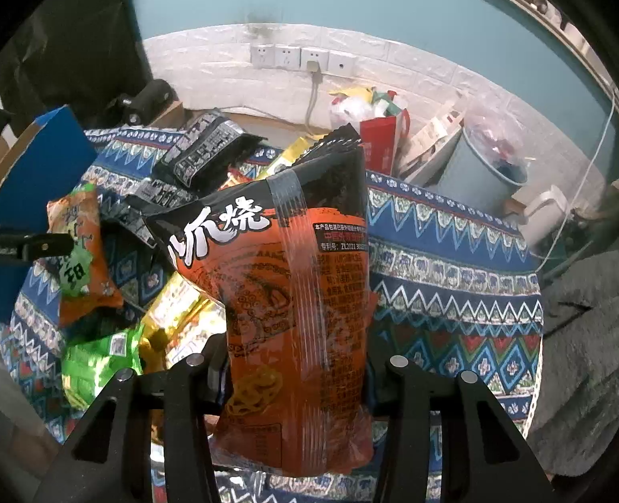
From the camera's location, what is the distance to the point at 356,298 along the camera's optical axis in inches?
3.04

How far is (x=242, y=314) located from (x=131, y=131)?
0.366m

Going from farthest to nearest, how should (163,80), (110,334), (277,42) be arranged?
(163,80) > (277,42) > (110,334)

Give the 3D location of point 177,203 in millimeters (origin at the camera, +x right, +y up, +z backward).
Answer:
(-117, 44, -195)

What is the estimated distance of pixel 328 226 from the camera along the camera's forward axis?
7.5cm

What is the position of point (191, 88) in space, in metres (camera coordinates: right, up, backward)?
(-0.469, 0.666, -0.754)

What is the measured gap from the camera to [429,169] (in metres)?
0.663

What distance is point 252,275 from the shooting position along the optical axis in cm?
7.1

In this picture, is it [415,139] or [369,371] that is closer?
[369,371]

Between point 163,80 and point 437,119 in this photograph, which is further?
point 163,80

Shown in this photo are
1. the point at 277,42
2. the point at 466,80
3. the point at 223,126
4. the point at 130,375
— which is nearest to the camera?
the point at 130,375

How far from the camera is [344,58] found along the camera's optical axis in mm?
555

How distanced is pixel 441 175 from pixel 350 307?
777mm

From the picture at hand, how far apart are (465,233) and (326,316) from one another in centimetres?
22.4

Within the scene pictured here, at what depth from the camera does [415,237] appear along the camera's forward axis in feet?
0.736

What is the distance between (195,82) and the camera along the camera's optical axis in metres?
0.727

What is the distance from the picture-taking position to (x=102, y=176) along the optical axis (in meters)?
0.230

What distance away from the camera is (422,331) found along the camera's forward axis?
0.195 metres

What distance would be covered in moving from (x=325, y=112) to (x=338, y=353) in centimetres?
84.6

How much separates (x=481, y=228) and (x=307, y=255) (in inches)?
9.67

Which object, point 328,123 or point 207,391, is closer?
point 207,391

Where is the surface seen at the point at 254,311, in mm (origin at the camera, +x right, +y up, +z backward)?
(-16, -18, -70)

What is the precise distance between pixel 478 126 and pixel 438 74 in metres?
0.201
